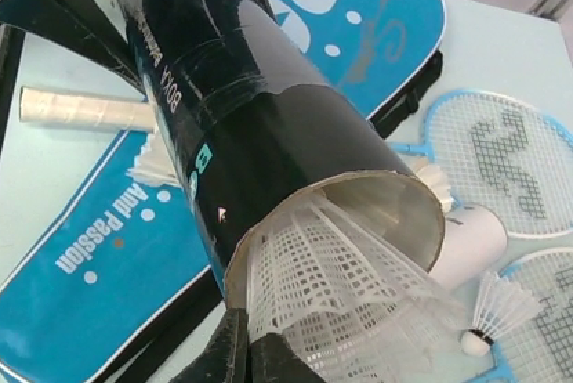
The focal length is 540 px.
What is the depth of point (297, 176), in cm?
13.4
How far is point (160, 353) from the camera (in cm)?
44.1
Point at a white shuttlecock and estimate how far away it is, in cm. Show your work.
Position in the image: (506, 304)
Edge pixels: (482, 356), (516, 283)
Size in pixels = √((516 - 482)² + (356 - 283)²) = 81 px
Physical size ≈ 7.5 cm
Depth = focal length · physical size / size in pixels = 540 · 7.5 / 81 = 50.0 cm
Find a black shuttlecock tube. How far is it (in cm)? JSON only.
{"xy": [257, 130], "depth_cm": 15.0}
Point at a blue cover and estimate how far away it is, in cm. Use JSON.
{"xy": [86, 291], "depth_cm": 43.3}
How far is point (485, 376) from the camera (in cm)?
51.3
